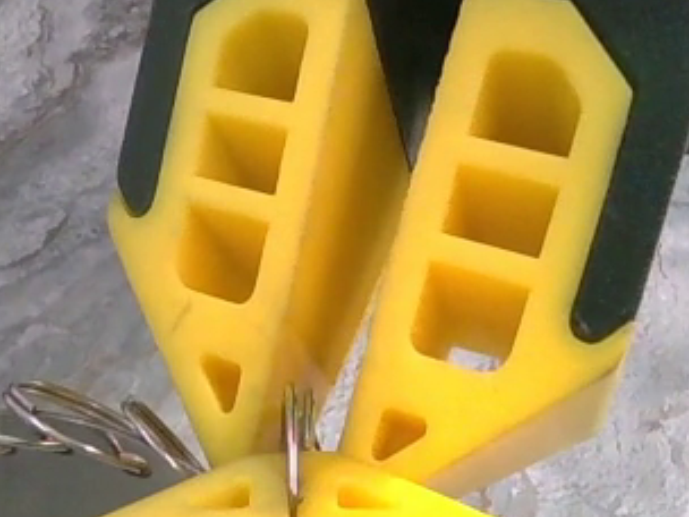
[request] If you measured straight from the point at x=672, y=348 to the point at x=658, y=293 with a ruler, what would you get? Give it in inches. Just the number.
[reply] 1
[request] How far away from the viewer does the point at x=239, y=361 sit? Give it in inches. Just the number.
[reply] 4
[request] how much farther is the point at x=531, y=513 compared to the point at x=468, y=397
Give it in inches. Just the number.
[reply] 8
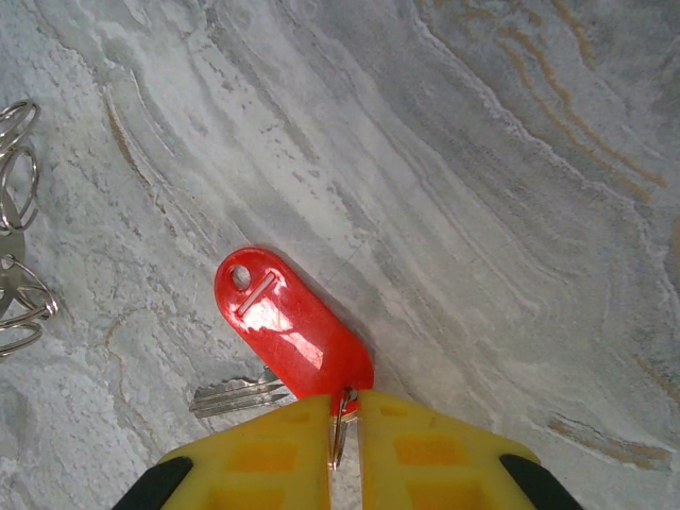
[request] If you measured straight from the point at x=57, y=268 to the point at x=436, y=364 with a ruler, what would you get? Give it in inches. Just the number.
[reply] 4
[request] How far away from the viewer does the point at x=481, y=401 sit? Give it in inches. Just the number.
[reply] 4
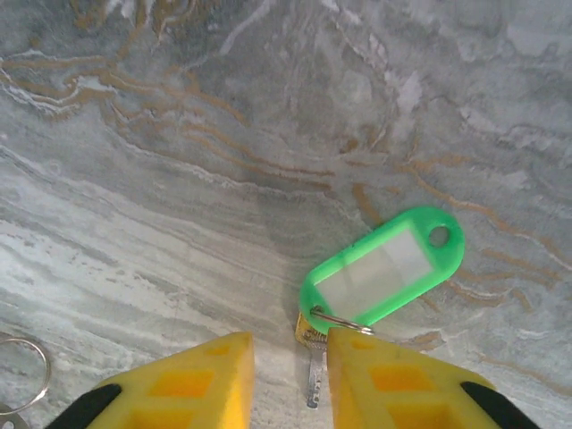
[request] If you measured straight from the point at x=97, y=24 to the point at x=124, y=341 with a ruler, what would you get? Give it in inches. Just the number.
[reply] 4
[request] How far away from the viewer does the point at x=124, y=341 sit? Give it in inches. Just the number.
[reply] 4
